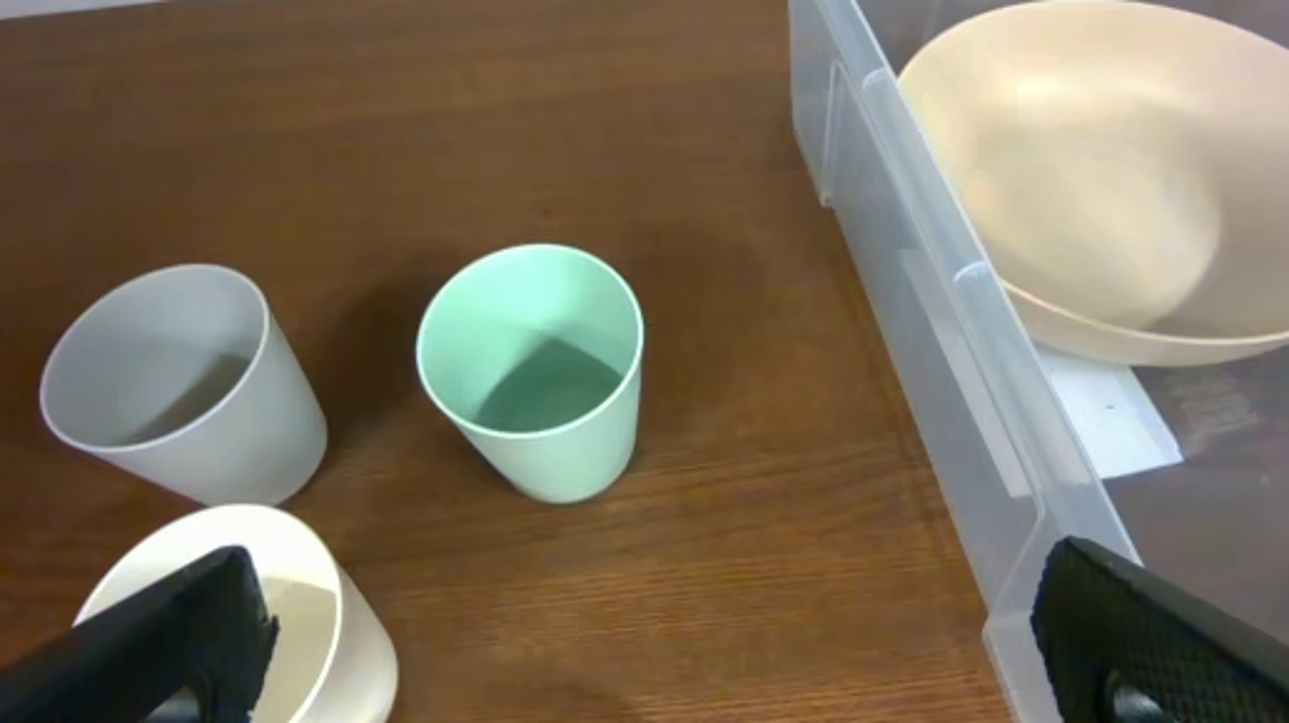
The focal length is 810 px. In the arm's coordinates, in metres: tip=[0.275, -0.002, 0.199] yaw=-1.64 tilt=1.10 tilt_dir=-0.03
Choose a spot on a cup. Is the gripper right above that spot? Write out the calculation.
Cup: pixel (173, 390)
Spot straight below the gripper: below the image
Error right in the image: about -0.210 m
Error up in the image: about 0.135 m
Image right, in the arm's axes = (cos(yaw), sin(yaw)) = (cos(-1.64), sin(-1.64)) = (-0.069, -0.998)
Image up, in the arm's axes = (-sin(yaw), cos(yaw)) = (0.998, -0.069)
Move = error right * image right + error up * image up = -0.210 * (-0.069, -0.998) + 0.135 * (0.998, -0.069) = (0.149, 0.200) m
New position = tip + move = (0.275, -0.002) + (0.149, 0.200) = (0.424, 0.198) m
Distance to move = sqrt(0.149^2 + 0.200^2) = 0.249 m
Lined up (within 0.02 m)? 0.249 >= 0.02, so no
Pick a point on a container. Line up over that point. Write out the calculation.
Container: pixel (1270, 489)
Spot straight below the gripper: below the image
Error right in the image: about 0.221 m
Error up in the image: about 0.096 m
Image right, in the arm's axes = (cos(yaw), sin(yaw)) = (cos(-1.64), sin(-1.64)) = (-0.069, -0.998)
Image up, in the arm's axes = (-sin(yaw), cos(yaw)) = (0.998, -0.069)
Move = error right * image right + error up * image up = 0.221 * (-0.069, -0.998) + 0.096 * (0.998, -0.069) = (0.081, -0.227) m
New position = tip + move = (0.275, -0.002) + (0.081, -0.227) = (0.356, -0.229) m
Distance to move = sqrt(0.081^2 + (-0.227)^2) = 0.241 m
Lined up already (within 0.02 m)? 0.241 >= 0.02, so no
